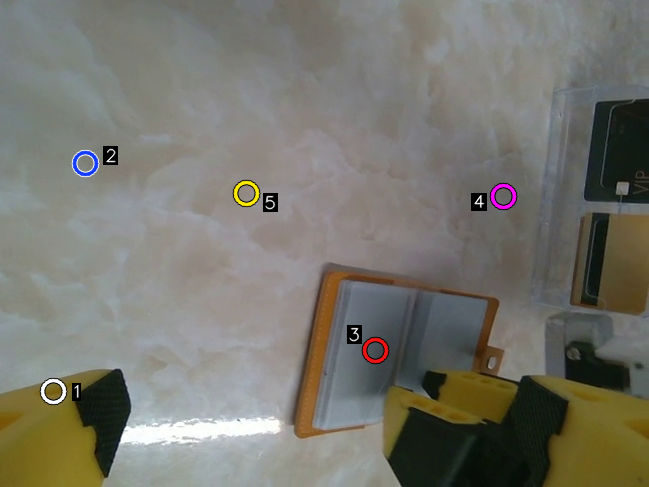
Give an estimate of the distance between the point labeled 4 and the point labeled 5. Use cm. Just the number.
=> 23.2
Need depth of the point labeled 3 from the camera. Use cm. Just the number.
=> 26.3
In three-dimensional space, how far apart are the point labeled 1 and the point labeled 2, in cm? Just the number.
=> 11.9
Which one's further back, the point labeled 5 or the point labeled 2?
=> point labeled 5
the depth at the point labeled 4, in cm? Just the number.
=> 33.6
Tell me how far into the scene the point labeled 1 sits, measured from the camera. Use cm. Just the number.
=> 7.8
